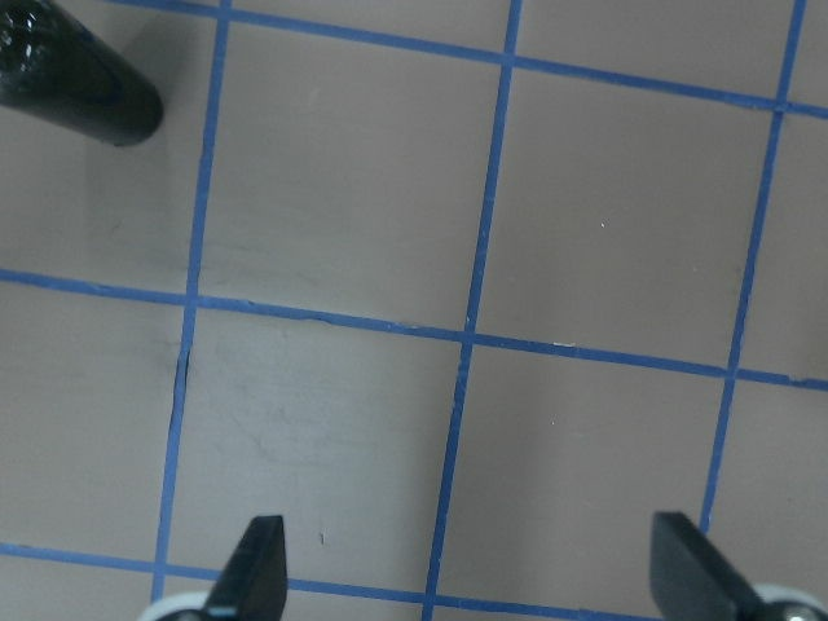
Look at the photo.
Is the gripper going to be short of the bottle even after moving 300 mm in the direction it points? Format: JSON

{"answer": false}

what's the in-plane offset to the bottle from the tool tip's line
(Unit: millimetres) Format: JSON Count right and down as positive.

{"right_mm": -228, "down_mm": -178}

